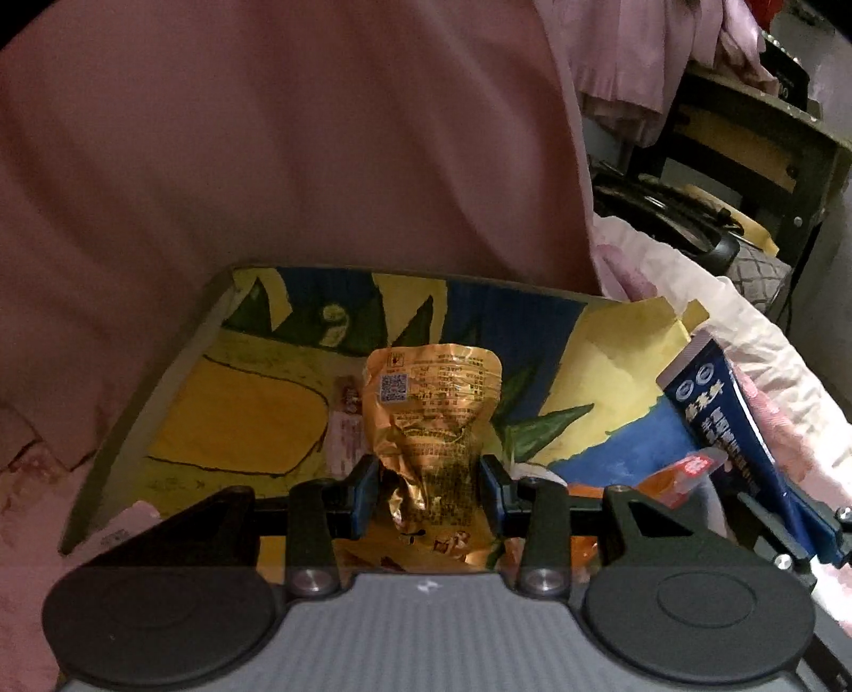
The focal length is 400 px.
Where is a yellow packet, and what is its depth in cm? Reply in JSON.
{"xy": [430, 400], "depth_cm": 15.3}
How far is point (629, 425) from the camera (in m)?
0.223
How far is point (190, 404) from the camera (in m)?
0.229
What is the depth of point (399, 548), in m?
0.130
